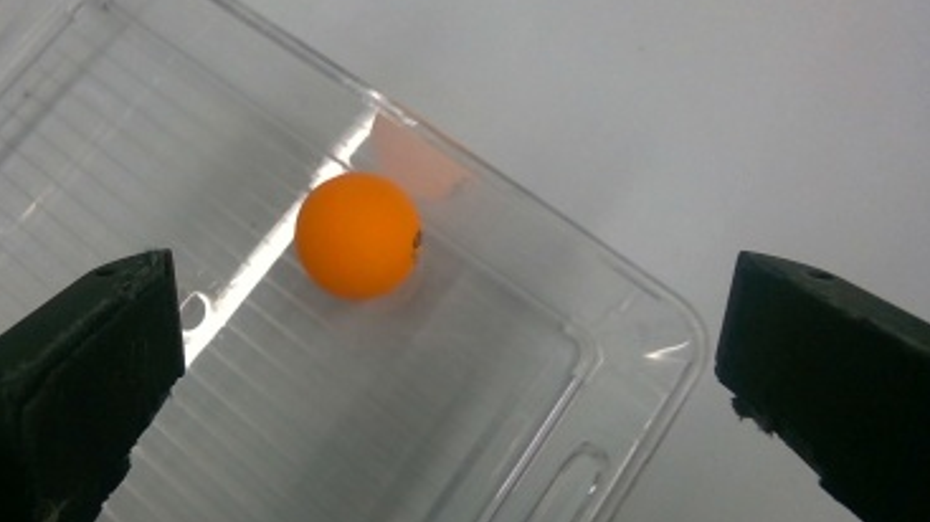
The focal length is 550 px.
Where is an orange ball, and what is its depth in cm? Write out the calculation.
Location: (356, 234)
Edge pixels: (358, 173), (358, 300)
Apparent size = 300 − 173 = 127 px
Actual size ≈ 3.9 cm
Distance from the camera = focal length × actual size / apparent size = 550 × 3.9 / 127 = 16.9 cm
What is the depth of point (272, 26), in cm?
23.2
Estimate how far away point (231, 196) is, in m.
0.214
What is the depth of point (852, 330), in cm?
6.8
